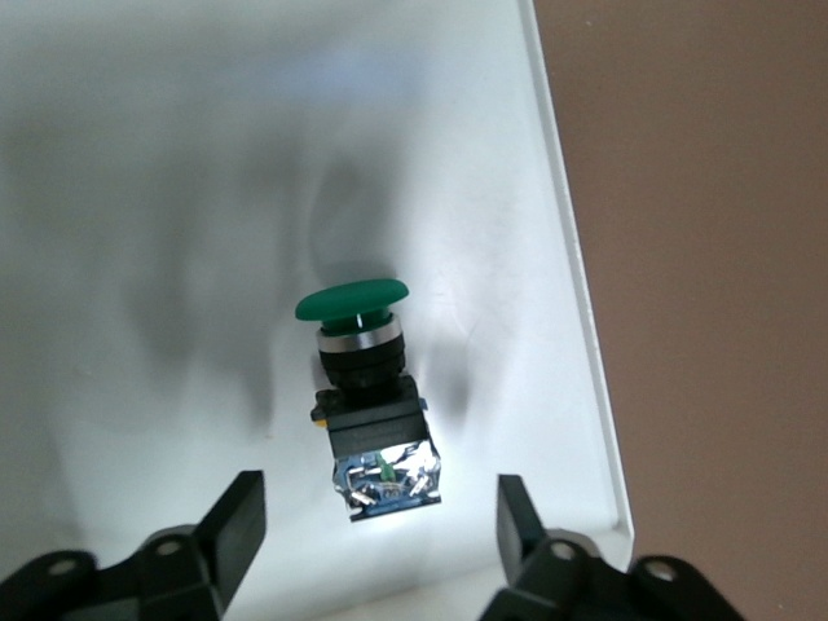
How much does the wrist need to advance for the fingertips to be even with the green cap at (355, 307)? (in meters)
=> 0.013 meters.
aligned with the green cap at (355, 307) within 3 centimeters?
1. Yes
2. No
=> 2
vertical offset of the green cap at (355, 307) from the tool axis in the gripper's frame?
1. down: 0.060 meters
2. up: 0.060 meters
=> 2
